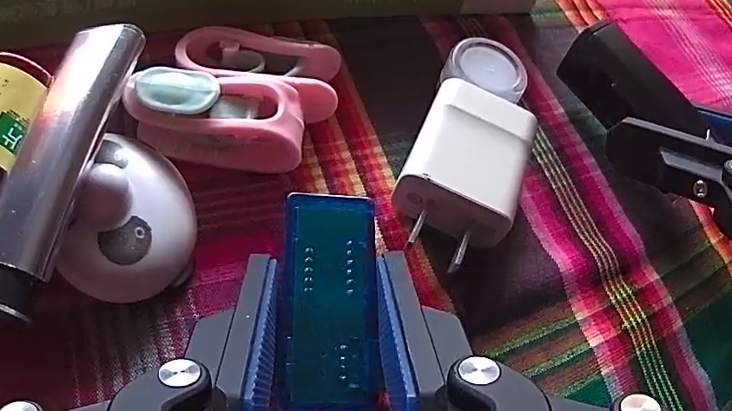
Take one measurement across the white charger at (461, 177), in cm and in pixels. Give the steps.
Physical span ≈ 3.2 cm
Edge pixels: (409, 154), (518, 203)
Apparent span = sqrt((518 - 409)^2 + (203 - 154)^2) = 120 px
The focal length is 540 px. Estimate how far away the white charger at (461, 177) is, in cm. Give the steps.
Depth = focal length * physical span / apparent span = 540 * 3.2 / 120 = 14.4 cm
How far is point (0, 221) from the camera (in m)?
0.097
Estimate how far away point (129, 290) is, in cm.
11.2
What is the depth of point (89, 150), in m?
0.112
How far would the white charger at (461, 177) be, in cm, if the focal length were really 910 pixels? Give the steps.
Depth = focal length * physical span / apparent span = 910 * 3.2 / 120 = 24.3 cm
